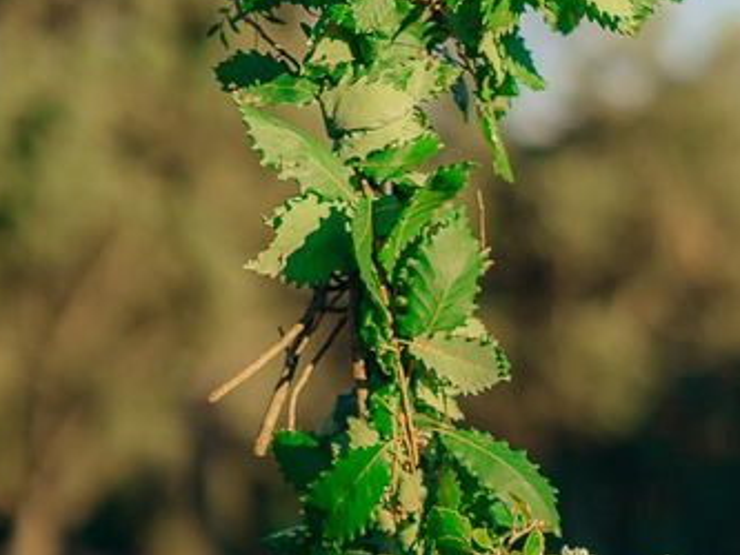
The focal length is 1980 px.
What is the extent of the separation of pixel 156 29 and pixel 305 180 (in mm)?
19483

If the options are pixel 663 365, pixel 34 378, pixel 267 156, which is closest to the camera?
pixel 267 156

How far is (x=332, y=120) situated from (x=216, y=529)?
99.4 feet

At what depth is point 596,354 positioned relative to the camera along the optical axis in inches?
1192

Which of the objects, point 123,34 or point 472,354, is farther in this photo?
point 123,34

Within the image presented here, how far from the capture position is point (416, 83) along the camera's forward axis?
10.0 feet

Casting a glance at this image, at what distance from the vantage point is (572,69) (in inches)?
1208

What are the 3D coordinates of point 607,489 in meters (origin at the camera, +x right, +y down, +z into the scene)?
(3.99, 3.56, 33.17)

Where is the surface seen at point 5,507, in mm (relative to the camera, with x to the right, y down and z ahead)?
(-5375, 3388, 29723)

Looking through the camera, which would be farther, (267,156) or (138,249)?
(138,249)

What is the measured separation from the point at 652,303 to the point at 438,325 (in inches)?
1129

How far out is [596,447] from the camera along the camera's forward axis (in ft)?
104

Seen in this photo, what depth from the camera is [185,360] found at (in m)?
24.9

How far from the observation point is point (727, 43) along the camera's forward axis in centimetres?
3007

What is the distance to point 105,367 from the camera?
2600 cm

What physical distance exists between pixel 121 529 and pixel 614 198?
1089 centimetres

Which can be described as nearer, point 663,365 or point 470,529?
point 470,529

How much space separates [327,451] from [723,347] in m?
28.4

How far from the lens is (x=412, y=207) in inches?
114

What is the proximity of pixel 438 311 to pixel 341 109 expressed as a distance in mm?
346

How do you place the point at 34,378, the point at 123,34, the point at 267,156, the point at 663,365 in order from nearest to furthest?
1. the point at 267,156
2. the point at 123,34
3. the point at 34,378
4. the point at 663,365

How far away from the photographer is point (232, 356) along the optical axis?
24840mm

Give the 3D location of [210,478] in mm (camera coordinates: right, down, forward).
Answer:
(-2555, 3215, 32026)
